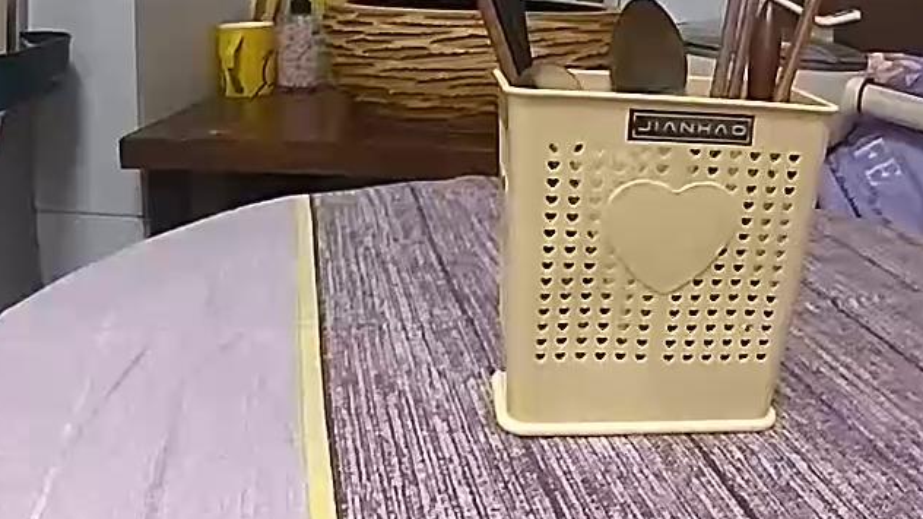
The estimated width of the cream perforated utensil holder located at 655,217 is 5.2 in.
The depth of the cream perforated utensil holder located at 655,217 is 14.4 in.
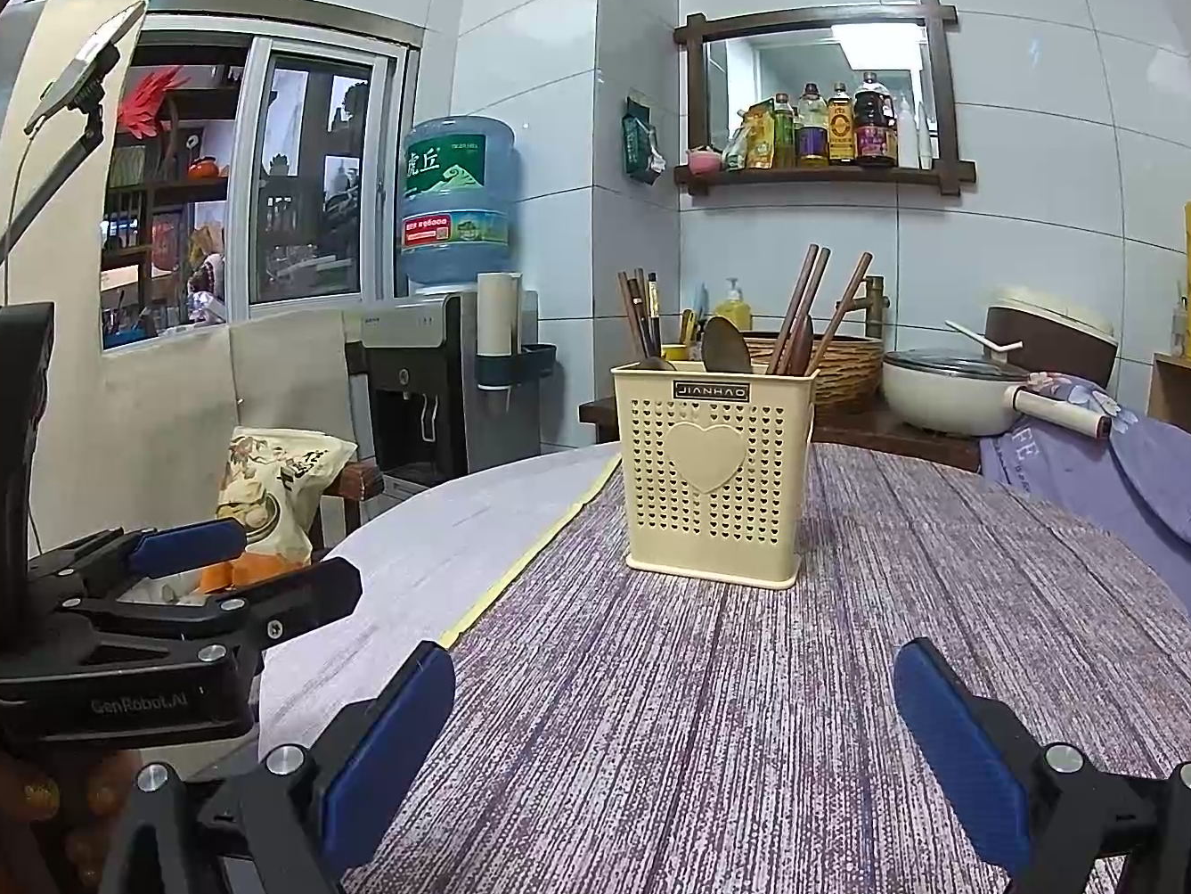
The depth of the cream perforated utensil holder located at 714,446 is 14.7 in.
